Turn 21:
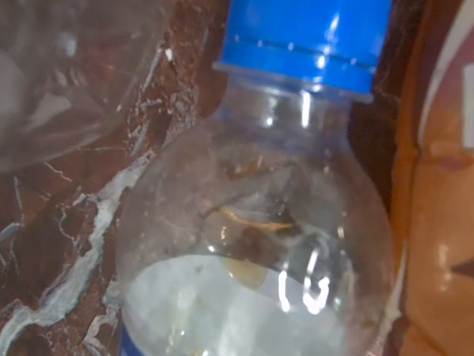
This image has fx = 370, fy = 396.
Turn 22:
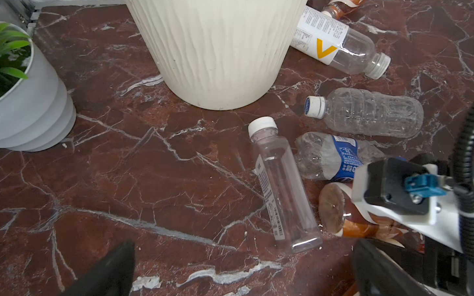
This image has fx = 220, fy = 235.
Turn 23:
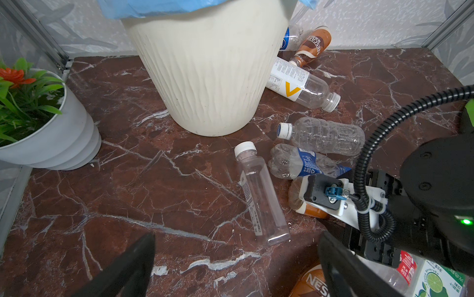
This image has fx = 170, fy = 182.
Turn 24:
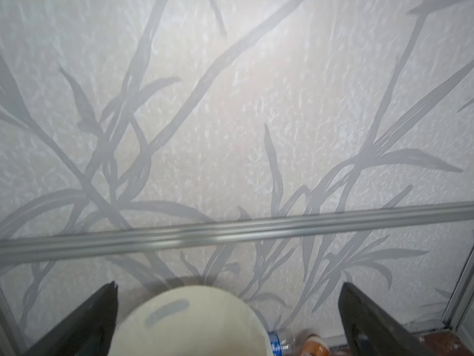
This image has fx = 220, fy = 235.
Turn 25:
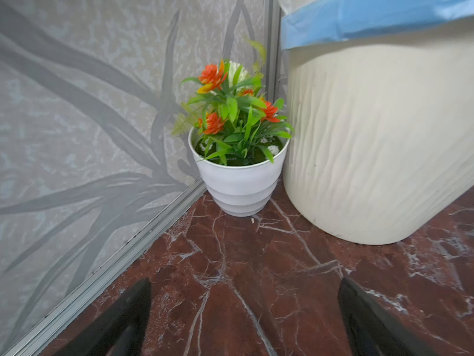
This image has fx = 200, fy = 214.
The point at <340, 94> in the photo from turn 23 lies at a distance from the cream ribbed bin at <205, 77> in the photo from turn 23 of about 40.4 centimeters.
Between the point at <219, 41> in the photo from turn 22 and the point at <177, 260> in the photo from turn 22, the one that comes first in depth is the point at <219, 41> in the photo from turn 22.
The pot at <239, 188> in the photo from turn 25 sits 24.1 centimeters from the camera.
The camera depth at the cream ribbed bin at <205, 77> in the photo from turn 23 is 21.3 centimeters.
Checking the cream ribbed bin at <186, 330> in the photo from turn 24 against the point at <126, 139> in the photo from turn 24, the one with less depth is the point at <126, 139> in the photo from turn 24.
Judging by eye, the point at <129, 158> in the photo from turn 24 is 40.6 centimeters from the camera.
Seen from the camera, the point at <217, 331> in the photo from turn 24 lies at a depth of 47.1 centimeters.
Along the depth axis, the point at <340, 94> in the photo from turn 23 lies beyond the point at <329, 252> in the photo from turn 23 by 36.7 centimeters.
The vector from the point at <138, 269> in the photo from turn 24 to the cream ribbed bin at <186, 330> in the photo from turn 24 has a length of 15.9 centimeters.
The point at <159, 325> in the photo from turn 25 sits 22.3 centimeters from the camera.
